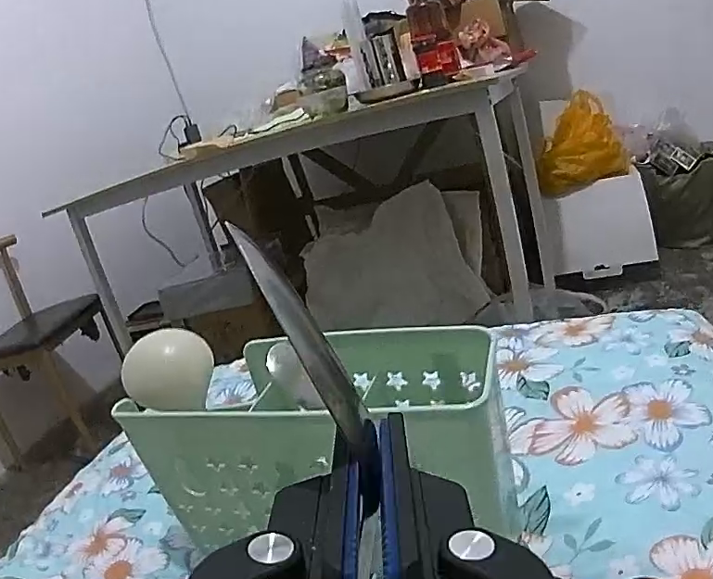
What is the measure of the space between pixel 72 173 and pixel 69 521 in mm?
1948

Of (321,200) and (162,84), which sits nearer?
(321,200)

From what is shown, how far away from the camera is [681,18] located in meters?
1.716

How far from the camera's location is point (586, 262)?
168.5 centimetres

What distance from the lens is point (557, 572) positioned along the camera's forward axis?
257 mm

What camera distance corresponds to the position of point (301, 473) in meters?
0.239

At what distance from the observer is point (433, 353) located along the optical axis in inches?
10.00

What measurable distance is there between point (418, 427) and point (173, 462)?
13.2cm

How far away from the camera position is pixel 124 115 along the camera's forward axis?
2.305 m

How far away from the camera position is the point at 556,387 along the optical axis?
38.7 centimetres

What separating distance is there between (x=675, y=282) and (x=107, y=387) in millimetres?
2063

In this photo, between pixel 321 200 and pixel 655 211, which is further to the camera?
pixel 321 200

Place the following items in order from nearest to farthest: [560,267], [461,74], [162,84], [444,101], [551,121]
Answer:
[444,101]
[461,74]
[560,267]
[551,121]
[162,84]

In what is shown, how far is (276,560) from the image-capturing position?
7.6 cm

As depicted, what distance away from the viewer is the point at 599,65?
192.1 centimetres

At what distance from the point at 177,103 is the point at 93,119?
57.9 cm

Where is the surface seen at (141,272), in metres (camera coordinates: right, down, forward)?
(-0.884, -0.071, 2.235)

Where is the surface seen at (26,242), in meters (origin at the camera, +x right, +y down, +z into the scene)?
(-1.176, -0.172, 1.790)

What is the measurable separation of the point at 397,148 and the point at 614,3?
1.026m

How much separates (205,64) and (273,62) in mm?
380

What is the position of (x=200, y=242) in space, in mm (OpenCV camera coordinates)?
(-638, -195, 2280)

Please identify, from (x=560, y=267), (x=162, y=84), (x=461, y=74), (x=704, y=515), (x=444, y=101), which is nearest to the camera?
(x=704, y=515)

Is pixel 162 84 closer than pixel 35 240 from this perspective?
No
